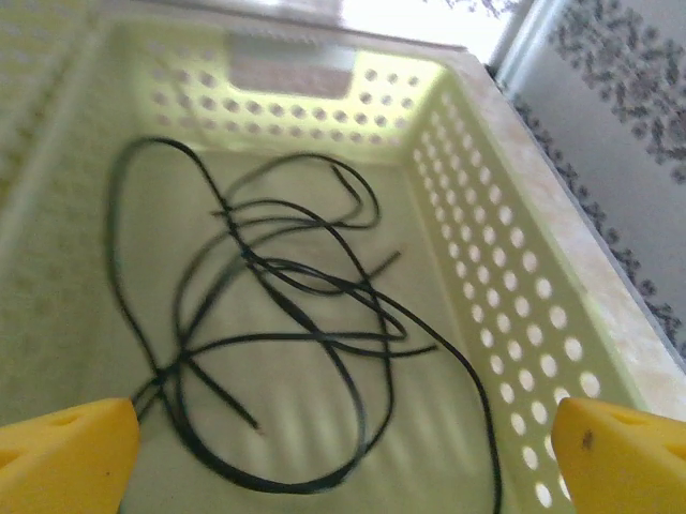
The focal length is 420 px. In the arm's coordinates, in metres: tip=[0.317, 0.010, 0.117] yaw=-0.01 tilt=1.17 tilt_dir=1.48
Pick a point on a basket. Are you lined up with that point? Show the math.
Basket: at (482, 270)
Going straight down, the gripper lands at: (299, 504)
Error right in the picture: about 0.090 m
Error up in the picture: about 0.111 m
Picture right, in the arm's axes = (cos(yaw), sin(yaw)) = (cos(-0.01), sin(-0.01)) = (1.000, -0.010)
Picture up, in the arm's axes = (-sin(yaw), cos(yaw)) = (0.010, 1.000)
Move = error right * picture right + error up * picture up = 0.090 * (1.000, -0.010) + 0.111 * (0.010, 1.000) = (0.091, 0.110) m
New position = tip + move = (0.317, 0.010) + (0.091, 0.110) = (0.408, 0.120) m
Length of the move = sqrt(0.091^2 + 0.110^2) = 0.143 m
Lined up (within 0.02 m)? 0.143 >= 0.02, so no
